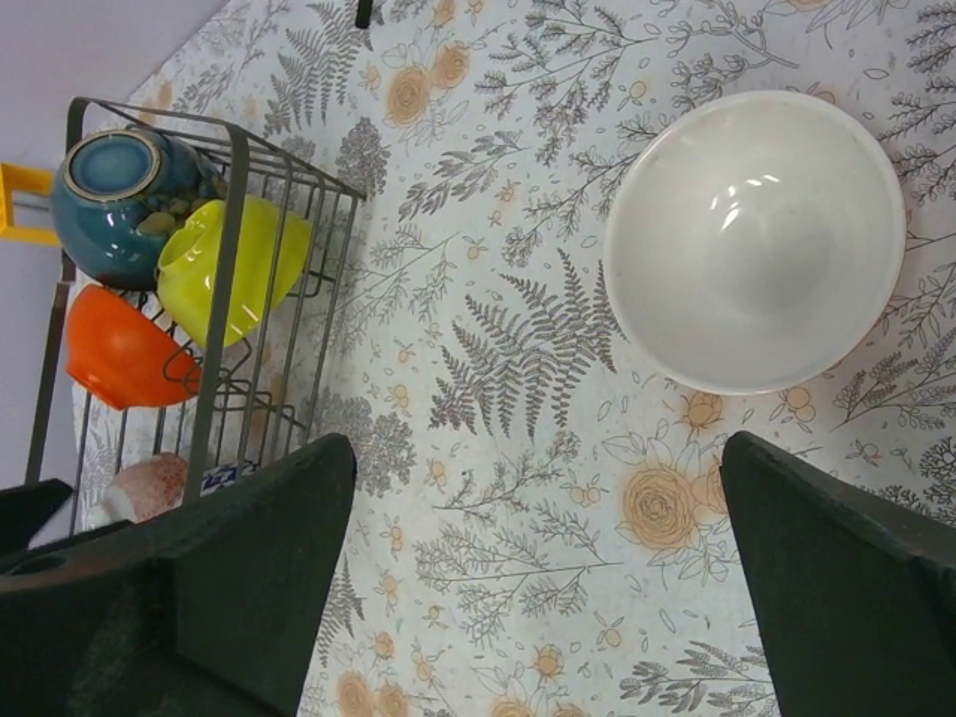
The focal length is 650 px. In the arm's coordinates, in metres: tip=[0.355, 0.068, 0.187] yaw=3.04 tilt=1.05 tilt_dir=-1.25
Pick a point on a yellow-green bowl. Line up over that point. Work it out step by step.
Yellow-green bowl: at (188, 254)
Spot straight below the gripper: (771, 415)
Offset right in the picture ≈ -0.326 m
Offset up in the picture ≈ 0.099 m
Picture right, in the arm's axes = (cos(yaw), sin(yaw)) = (cos(3.04), sin(3.04)) = (-0.995, 0.101)
Picture up, in the arm's axes = (-sin(yaw), cos(yaw)) = (-0.101, -0.995)
Move = offset right × picture right + offset up × picture up = -0.326 × (-0.995, 0.101) + 0.099 × (-0.101, -0.995) = (0.314, -0.131) m
New position = tip + move = (0.355, 0.068) + (0.314, -0.131) = (0.669, -0.063) m
Length of the move = √(0.314² + (-0.131)²) = 0.340 m
Lined up to begin with (within 0.02 m)? 0.340 ≥ 0.02, so no
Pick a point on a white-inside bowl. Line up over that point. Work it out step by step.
White-inside bowl: at (756, 217)
Spot straight below the gripper: (771, 415)
Offset right in the picture ≈ -0.002 m
Offset up in the picture ≈ 0.090 m
Picture right, in the arm's axes = (cos(yaw), sin(yaw)) = (cos(3.04), sin(3.04)) = (-0.995, 0.101)
Picture up, in the arm's axes = (-sin(yaw), cos(yaw)) = (-0.101, -0.995)
Move = offset right × picture right + offset up × picture up = -0.002 × (-0.995, 0.101) + 0.090 × (-0.101, -0.995) = (-0.007, -0.090) m
New position = tip + move = (0.355, 0.068) + (-0.007, -0.090) = (0.348, -0.022) m
Length of the move = √((-0.007)² + (-0.090)²) = 0.090 m
Lined up to begin with (within 0.02 m)? 0.090 ≥ 0.02, so no
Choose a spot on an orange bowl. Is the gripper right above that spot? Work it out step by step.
Orange bowl: at (123, 351)
Spot straight below the gripper: (771, 415)
Offset right in the picture ≈ -0.416 m
Offset up in the picture ≈ 0.042 m
Picture right, in the arm's axes = (cos(yaw), sin(yaw)) = (cos(3.04), sin(3.04)) = (-0.995, 0.101)
Picture up, in the arm's axes = (-sin(yaw), cos(yaw)) = (-0.101, -0.995)
Move = offset right × picture right + offset up × picture up = -0.416 × (-0.995, 0.101) + 0.042 × (-0.101, -0.995) = (0.410, -0.084) m
New position = tip + move = (0.355, 0.068) + (0.410, -0.084) = (0.765, -0.016) m
Length of the move = √(0.410² + (-0.084)²) = 0.419 m
Lined up (within 0.02 m)? 0.419 ≥ 0.02, so no
